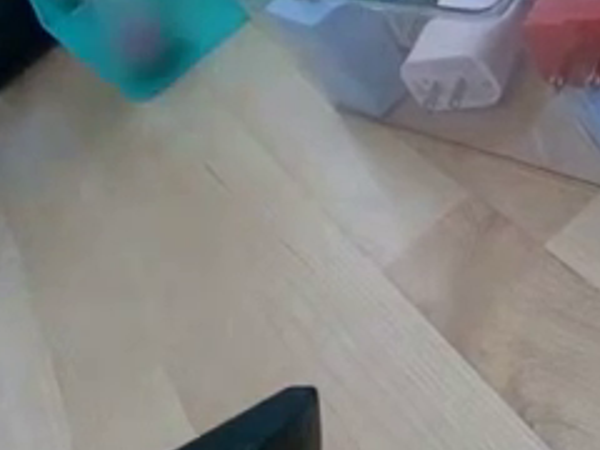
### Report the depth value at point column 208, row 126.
18.6 in.

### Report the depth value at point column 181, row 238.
16.3 in.

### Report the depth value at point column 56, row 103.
24.3 in.

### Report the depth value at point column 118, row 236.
17.7 in.

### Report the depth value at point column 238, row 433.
3.6 in.

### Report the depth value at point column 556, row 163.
11.8 in.

